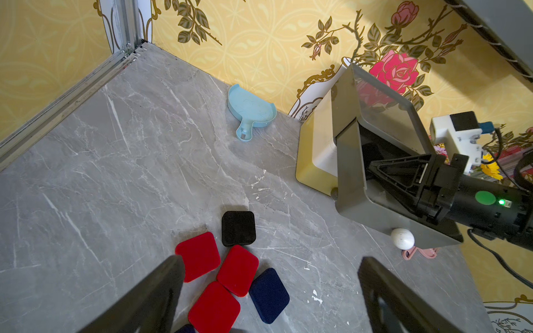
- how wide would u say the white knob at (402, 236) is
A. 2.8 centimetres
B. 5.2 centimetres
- A
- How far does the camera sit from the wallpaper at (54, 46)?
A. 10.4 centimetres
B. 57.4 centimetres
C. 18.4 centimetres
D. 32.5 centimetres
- D
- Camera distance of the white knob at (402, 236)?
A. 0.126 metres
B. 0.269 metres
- B
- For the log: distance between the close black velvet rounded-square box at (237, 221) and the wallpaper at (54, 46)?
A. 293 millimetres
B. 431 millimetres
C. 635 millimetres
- B
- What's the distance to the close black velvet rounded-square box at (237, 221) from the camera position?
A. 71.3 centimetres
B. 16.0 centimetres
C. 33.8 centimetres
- C
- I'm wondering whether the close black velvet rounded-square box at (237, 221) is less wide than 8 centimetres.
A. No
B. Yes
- B
